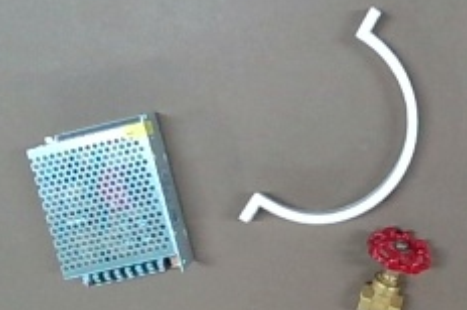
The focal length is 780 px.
How wide does the perforated metal box measure? (Unit: millimeters) Answer in JSON. Answer: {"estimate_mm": 105}
